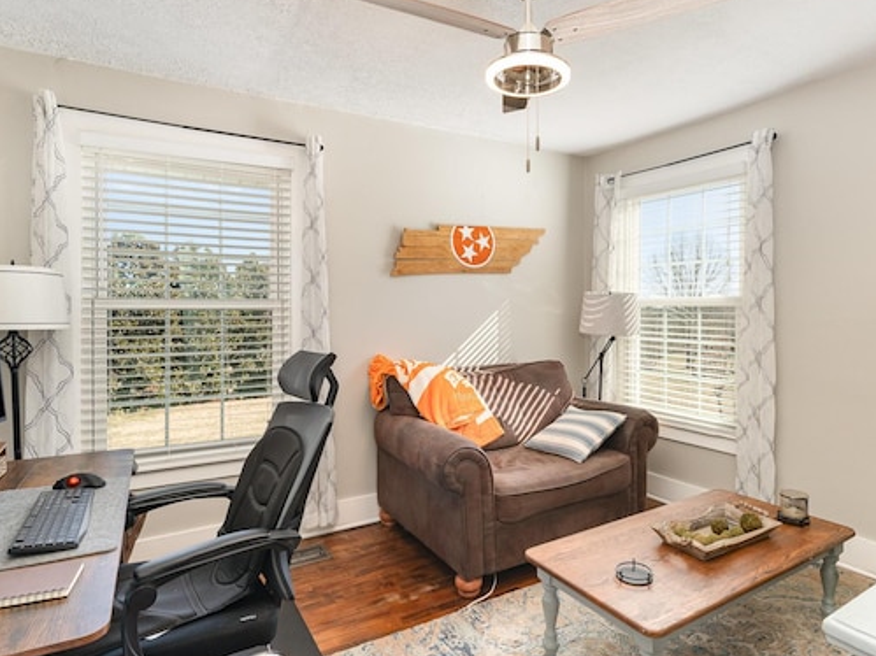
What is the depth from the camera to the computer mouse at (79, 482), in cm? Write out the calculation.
Edges: (53, 484), (106, 482)
Real span across the view ≈ 16.8 cm
Span in the image = √((106 − 53)² + (484 − 482)²) = 53 px
Focal length ≈ 540 px
Distance from the camera = focal length × real span / span in the image = 540 × 16.8 / 53 = 171.2 cm
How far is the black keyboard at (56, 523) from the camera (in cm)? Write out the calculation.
Edges: (8, 554), (93, 490)
Real span across the view ≈ 27.2 cm
Span in the image = √((93 − 8)² + (554 − 490)²) = 106 px
Distance from the camera = focal length × real span / span in the image = 540 × 27.2 / 106 = 138.6 cm
